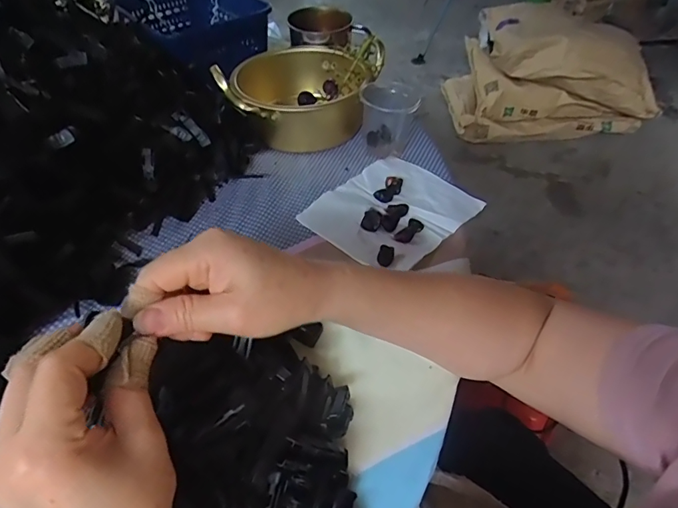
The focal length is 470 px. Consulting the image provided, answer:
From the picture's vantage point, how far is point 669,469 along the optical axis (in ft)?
0.815

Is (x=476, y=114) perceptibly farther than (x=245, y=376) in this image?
Yes

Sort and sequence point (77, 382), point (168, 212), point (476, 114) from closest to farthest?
point (77, 382) → point (168, 212) → point (476, 114)

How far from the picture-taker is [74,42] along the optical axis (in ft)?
1.670

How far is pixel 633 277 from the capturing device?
1.385 metres

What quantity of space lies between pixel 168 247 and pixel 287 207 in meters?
0.135

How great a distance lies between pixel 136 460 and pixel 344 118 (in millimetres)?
474

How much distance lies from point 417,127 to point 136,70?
0.333 m

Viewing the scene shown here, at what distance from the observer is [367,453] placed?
13.31 inches

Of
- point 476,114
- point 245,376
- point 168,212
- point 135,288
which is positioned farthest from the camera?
point 476,114

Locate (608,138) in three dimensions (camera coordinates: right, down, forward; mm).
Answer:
(1269, -544, 2193)

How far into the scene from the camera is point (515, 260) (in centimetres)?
155.7

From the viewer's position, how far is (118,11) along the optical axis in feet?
2.264

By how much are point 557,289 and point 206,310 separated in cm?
68.2

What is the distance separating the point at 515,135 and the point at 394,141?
1711mm

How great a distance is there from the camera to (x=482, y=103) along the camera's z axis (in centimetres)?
209.8

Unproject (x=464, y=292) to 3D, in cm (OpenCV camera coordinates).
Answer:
(9.1, 2.8, 33.6)

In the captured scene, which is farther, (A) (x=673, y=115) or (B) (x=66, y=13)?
(A) (x=673, y=115)

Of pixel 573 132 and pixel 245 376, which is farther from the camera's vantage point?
pixel 573 132

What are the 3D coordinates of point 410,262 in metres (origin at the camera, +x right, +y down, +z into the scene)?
(0.070, 0.009, 0.455)

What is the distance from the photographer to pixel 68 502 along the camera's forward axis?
0.589ft

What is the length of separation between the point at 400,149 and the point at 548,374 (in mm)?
344

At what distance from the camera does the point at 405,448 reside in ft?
1.124
